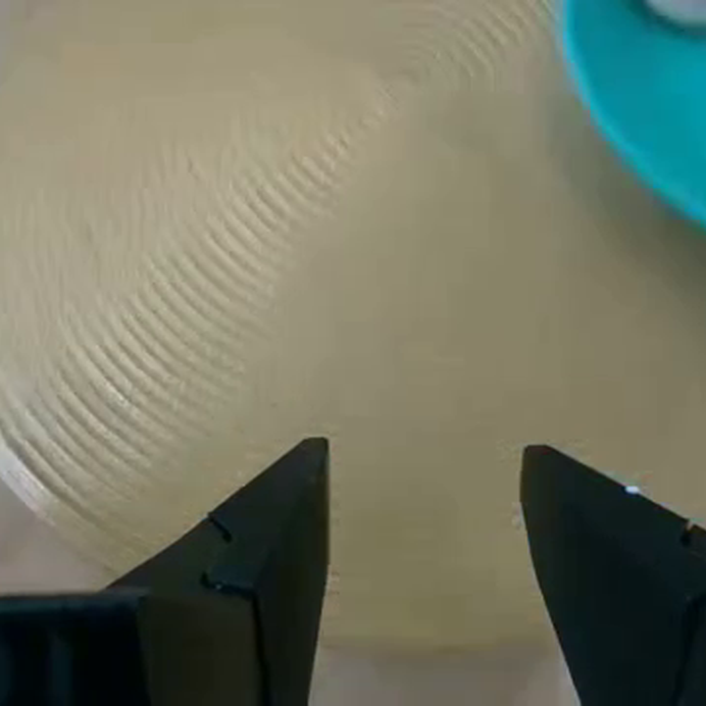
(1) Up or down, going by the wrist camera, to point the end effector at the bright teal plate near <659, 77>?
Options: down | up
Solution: up
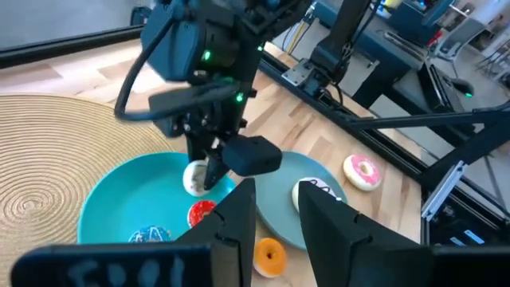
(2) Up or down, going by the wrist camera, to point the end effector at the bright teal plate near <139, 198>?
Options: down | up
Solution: down
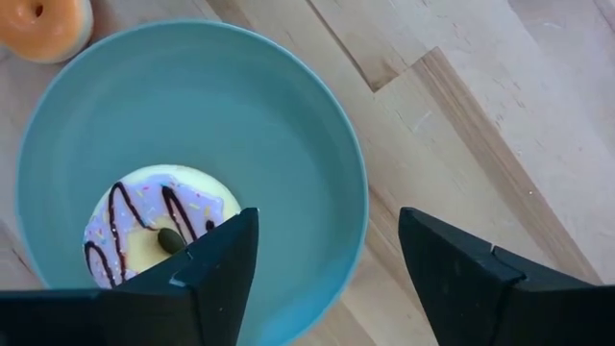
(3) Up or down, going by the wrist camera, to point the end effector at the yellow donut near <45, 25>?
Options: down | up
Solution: up
